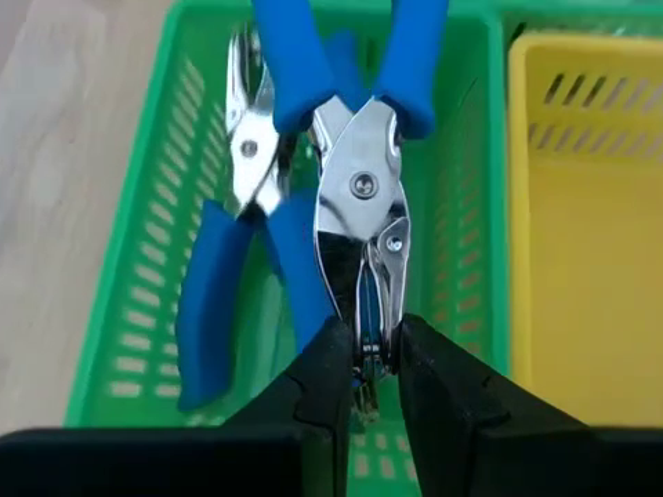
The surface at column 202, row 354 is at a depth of 14.8 cm.
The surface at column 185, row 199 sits 15.8 cm from the camera.
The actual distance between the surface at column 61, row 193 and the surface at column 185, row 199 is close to 7.9 cm.
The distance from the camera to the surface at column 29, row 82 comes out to 21.7 cm.
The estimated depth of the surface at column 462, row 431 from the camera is 6.3 cm.
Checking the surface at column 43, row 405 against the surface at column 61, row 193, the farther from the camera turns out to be the surface at column 61, row 193.
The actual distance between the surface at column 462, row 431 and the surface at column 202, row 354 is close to 10.5 cm.
